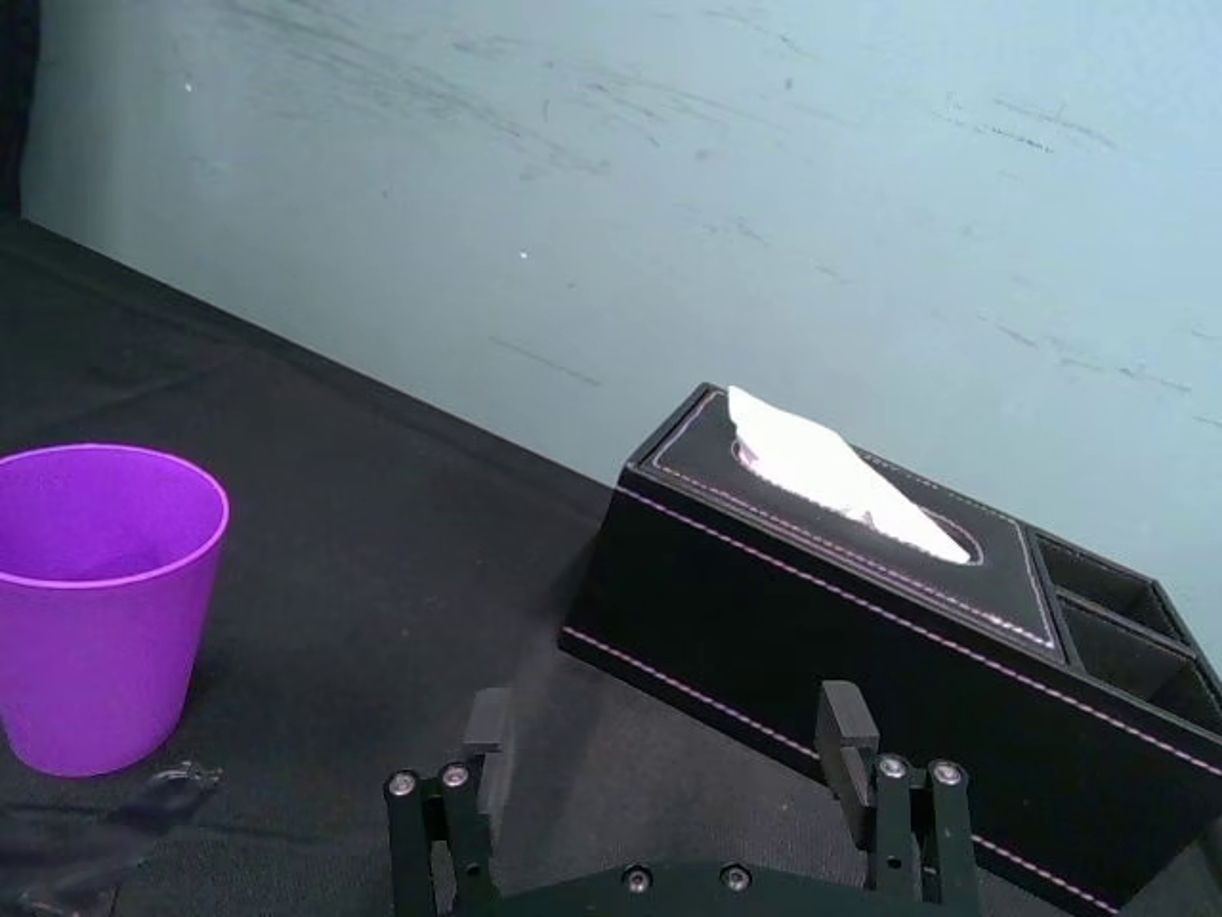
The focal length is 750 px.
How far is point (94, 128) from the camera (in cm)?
80.7
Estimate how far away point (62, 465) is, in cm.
21.8
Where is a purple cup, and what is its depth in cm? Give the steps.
Location: (111, 530)
Edge pixels: (114, 446), (114, 770)
Size in the image = 770 − 446 = 324 px
True size ≈ 9.6 cm
Distance from the camera = focal length × true size / size in the image = 750 × 9.6 / 324 = 22.2 cm
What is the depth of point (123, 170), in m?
0.81
